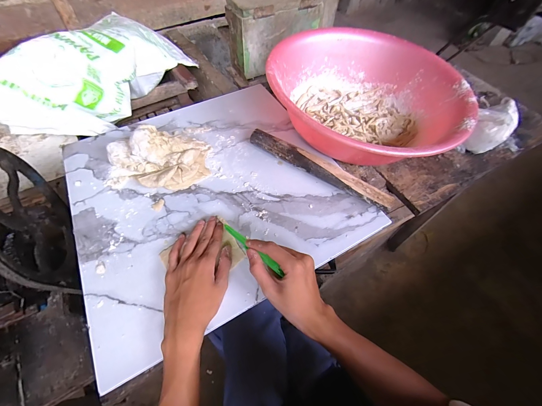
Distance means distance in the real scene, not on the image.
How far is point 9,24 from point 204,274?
4.932ft

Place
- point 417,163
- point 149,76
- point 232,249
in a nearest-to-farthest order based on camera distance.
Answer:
point 232,249 → point 417,163 → point 149,76

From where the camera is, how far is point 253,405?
1.476 feet

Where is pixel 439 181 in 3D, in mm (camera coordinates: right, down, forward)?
(352, -45, 507)

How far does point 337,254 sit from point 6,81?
3.593 feet

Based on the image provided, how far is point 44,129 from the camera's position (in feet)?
2.52

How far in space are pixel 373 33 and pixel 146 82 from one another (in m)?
0.83

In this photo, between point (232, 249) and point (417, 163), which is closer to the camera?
point (232, 249)

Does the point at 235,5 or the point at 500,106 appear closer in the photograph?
the point at 500,106

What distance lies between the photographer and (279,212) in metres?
0.44

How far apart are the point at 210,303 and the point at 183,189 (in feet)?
0.76

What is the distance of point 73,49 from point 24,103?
23.5 centimetres

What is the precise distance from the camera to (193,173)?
470 millimetres

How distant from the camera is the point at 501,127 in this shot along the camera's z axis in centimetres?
49.6

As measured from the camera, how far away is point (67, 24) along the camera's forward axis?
44.12 inches

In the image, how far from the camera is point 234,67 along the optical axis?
993 mm

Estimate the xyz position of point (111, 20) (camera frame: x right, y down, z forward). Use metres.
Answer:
(-0.657, -0.752, 0.996)

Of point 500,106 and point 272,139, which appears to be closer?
point 272,139

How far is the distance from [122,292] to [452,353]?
1483 millimetres

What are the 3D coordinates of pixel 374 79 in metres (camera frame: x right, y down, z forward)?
(0.276, -0.330, 0.647)

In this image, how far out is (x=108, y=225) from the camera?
0.42 metres

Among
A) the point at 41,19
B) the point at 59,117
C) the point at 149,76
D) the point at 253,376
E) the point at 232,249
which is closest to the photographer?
the point at 232,249

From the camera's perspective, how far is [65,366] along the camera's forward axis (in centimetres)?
49.4
